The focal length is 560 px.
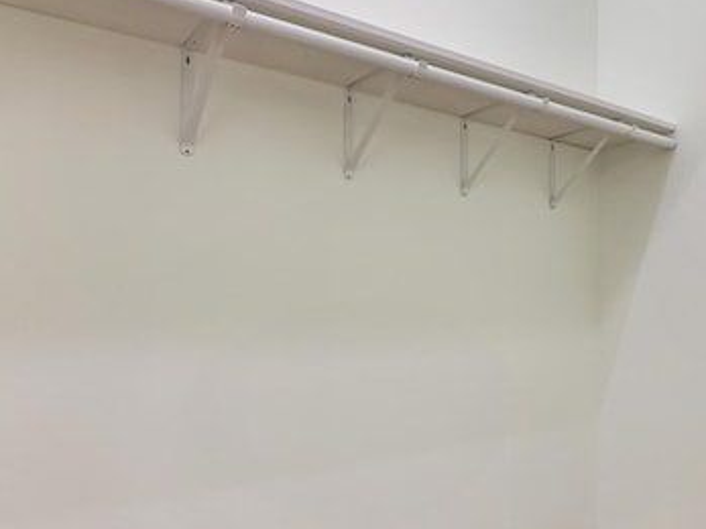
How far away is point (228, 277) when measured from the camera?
137 centimetres

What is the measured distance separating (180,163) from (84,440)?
0.62m

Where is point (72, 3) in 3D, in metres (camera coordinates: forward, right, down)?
(1.19, -0.52, -0.49)

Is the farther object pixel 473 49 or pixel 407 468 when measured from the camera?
pixel 473 49

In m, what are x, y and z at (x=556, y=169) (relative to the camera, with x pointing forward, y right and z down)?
(1.95, 0.73, -0.33)

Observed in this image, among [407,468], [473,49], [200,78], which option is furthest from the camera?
[473,49]

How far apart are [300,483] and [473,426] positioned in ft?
1.89

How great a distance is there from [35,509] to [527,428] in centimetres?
136

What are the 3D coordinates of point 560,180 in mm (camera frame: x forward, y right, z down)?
(1961, 748, -296)

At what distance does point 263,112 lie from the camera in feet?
4.75

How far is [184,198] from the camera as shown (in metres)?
1.34

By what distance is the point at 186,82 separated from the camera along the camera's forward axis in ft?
4.42

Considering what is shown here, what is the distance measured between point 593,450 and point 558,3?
5.38 ft

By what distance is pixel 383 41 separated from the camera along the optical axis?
4.31 feet

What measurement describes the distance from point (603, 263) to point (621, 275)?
0.31 ft

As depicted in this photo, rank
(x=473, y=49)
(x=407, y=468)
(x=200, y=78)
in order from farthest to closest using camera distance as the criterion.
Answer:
1. (x=473, y=49)
2. (x=407, y=468)
3. (x=200, y=78)

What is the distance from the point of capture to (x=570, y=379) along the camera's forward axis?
191cm

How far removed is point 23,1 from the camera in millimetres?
1192

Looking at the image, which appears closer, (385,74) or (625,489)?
(385,74)

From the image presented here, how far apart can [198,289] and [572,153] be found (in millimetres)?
1397

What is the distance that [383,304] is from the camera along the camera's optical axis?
1.56m

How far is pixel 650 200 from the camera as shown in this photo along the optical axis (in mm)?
1875
